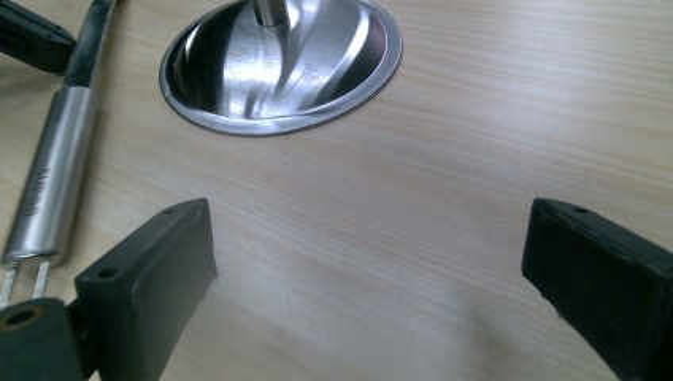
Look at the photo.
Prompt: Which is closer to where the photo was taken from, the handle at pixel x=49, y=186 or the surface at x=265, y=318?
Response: The surface at x=265, y=318.

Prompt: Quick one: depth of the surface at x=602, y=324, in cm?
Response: 7.0 centimeters.

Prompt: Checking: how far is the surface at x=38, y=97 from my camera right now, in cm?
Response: 20.6 centimeters.

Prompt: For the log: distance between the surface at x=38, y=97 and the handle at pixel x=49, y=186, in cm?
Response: 9.5 centimeters.

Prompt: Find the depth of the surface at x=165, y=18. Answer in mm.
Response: 249 millimeters.

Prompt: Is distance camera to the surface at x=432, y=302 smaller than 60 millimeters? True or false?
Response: False.

